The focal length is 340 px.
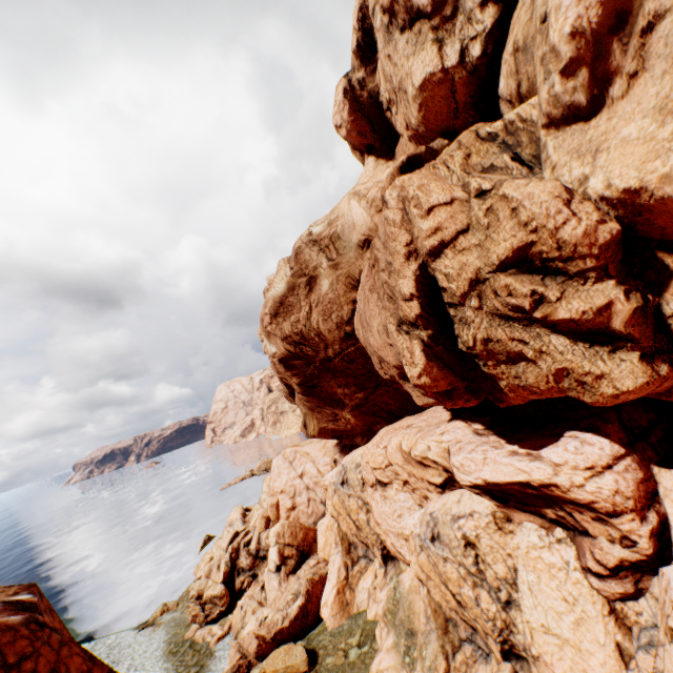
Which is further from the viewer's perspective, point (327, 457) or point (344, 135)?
point (327, 457)

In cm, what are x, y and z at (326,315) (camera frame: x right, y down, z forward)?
(-62, -127, 2081)

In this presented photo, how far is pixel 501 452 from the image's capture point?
12484 mm

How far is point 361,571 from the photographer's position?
2509cm

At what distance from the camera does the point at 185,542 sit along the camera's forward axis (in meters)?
49.8

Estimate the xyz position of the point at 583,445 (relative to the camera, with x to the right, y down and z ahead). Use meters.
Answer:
(8.07, 3.56, 11.02)

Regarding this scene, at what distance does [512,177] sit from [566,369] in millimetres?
4919

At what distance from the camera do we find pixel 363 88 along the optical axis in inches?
690

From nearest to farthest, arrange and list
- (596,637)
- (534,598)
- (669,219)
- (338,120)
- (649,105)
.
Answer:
(649,105)
(669,219)
(596,637)
(534,598)
(338,120)

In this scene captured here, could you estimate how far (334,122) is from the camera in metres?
18.1

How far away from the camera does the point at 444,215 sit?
9070 mm

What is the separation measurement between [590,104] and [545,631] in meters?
16.9

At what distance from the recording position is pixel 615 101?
20.6ft

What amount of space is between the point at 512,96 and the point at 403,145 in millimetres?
8742

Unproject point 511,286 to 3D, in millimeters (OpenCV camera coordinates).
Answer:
(4228, -1206, 8125)

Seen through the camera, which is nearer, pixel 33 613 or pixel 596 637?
pixel 33 613

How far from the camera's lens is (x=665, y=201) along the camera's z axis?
5785mm

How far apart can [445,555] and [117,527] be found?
8110 centimetres

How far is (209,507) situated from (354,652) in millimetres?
51537

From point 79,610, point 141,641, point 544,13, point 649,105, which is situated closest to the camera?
point 649,105

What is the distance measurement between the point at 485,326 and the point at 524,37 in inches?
292

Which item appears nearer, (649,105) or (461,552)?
(649,105)

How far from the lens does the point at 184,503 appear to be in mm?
72000
